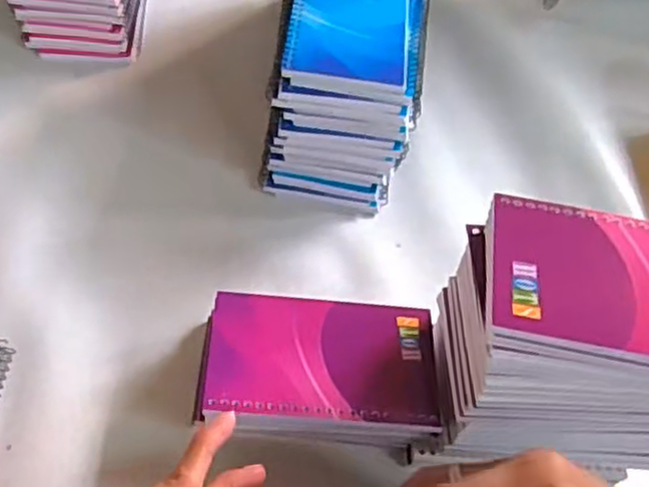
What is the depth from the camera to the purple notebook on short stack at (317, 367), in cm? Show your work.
Opposite edges: (202, 358), (437, 379)
Physical span across the line of sight ≈ 13.5 cm
Span in pixels = √((437 - 202)² + (379 - 358)²) = 236 px
Focal length ≈ 700 px
Distance from the camera = focal length × physical span / span in pixels = 700 × 13.5 / 236 = 40.0 cm
